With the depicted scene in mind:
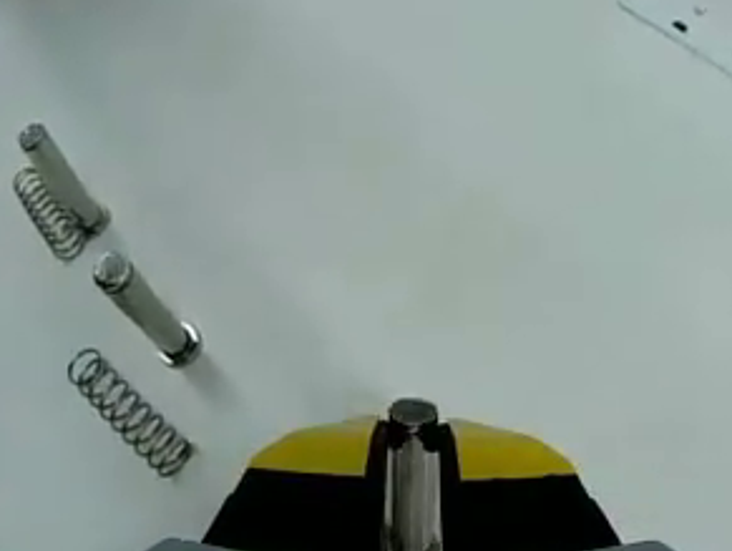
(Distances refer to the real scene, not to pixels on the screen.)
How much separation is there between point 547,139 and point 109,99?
0.219 metres

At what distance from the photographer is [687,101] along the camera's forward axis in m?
0.236

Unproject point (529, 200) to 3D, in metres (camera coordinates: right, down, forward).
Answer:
(0.067, -0.030, 0.209)

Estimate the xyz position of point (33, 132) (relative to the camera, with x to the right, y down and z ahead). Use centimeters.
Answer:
(-11.8, -4.5, 15.7)

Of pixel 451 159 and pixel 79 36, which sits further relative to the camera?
pixel 79 36

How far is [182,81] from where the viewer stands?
0.247 metres

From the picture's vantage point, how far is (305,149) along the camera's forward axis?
224 mm

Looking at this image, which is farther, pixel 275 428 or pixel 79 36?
pixel 79 36

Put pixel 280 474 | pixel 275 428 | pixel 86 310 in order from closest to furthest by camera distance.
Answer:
pixel 280 474 < pixel 275 428 < pixel 86 310

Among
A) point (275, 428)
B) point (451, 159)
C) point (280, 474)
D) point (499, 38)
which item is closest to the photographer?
point (280, 474)

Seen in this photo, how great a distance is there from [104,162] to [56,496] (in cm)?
14.9

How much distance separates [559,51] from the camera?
25.3 centimetres

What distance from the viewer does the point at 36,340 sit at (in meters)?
0.184

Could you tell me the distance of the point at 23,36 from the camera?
0.278 meters

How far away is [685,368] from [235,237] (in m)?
0.180

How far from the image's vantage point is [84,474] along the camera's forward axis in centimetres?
16.1

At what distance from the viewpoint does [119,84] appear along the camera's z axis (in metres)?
0.248

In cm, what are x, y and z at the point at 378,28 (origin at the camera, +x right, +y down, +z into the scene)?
(0.6, -13.1, 26.2)

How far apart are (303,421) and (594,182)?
153mm

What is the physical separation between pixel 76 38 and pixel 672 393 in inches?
14.23

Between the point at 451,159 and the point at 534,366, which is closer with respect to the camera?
the point at 534,366

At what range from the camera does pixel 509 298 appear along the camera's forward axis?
0.622ft

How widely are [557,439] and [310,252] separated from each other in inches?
4.38
